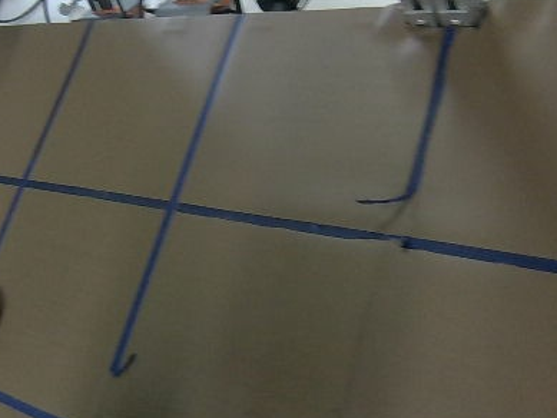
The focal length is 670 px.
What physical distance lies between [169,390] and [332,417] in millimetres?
164

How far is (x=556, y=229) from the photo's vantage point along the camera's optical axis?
20.36 inches

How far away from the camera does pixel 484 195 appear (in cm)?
55.4

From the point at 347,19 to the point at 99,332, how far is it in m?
0.415

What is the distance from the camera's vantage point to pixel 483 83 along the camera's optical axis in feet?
1.951

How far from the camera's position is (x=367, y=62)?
66.2 centimetres

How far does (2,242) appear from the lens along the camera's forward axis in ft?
2.662

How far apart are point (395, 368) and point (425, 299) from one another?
0.059m

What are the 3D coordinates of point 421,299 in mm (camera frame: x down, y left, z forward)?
(73, -114, 542)

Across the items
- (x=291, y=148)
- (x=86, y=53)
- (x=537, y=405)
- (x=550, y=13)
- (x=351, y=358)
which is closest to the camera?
(x=537, y=405)

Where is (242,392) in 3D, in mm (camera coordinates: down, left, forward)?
(160, 31, 580)

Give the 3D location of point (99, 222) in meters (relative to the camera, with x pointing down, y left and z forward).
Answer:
(0.015, 0.203, 0.745)

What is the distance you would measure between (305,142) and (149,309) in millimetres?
229

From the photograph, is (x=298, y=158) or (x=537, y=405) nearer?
(x=537, y=405)

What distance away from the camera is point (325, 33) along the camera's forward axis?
70.1 centimetres

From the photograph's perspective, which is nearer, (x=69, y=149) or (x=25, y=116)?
(x=69, y=149)

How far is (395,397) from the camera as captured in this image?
1.709 ft

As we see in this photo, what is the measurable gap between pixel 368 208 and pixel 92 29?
1.688 feet

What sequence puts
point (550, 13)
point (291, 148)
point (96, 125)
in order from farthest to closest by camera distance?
point (96, 125) > point (291, 148) > point (550, 13)

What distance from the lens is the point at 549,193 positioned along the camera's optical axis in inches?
20.91

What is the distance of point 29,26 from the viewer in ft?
3.205

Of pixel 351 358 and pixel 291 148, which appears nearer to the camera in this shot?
pixel 351 358

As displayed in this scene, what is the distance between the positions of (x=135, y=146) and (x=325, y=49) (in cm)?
24.6
